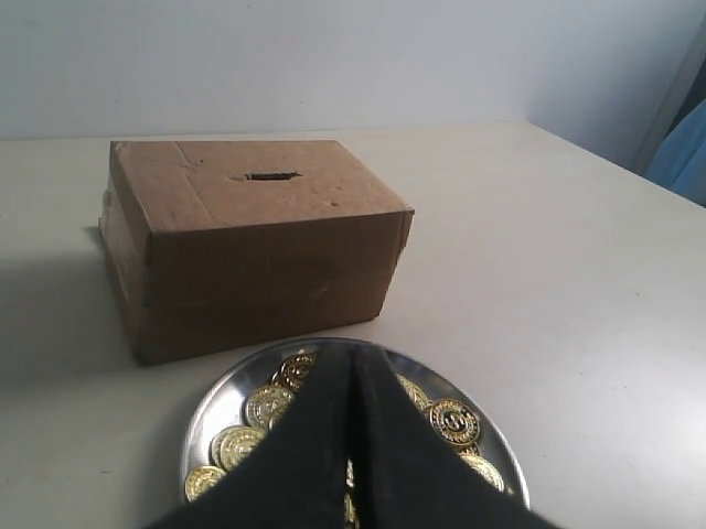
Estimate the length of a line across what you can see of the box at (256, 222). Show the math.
Real size ≈ 16.7 cm
Endpoints: (256, 141), (256, 342)
Size in the image = 342 - 141 = 201 px
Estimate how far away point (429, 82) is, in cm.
92.0
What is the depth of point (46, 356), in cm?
35.3
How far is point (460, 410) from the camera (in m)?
0.37
